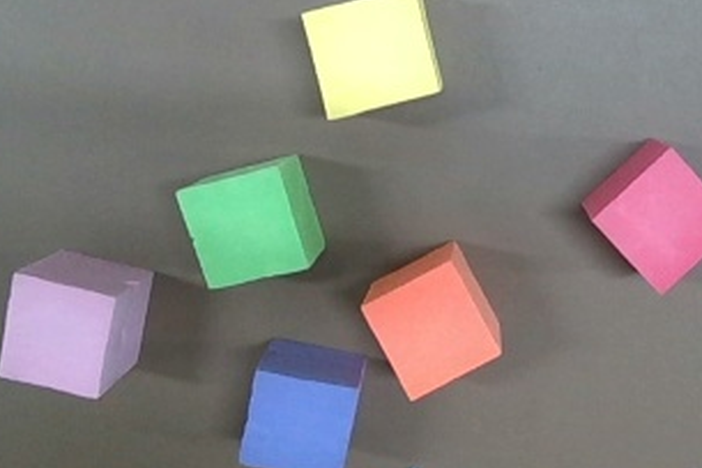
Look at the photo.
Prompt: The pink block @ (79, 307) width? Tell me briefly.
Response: Looks like 7.8 cm.

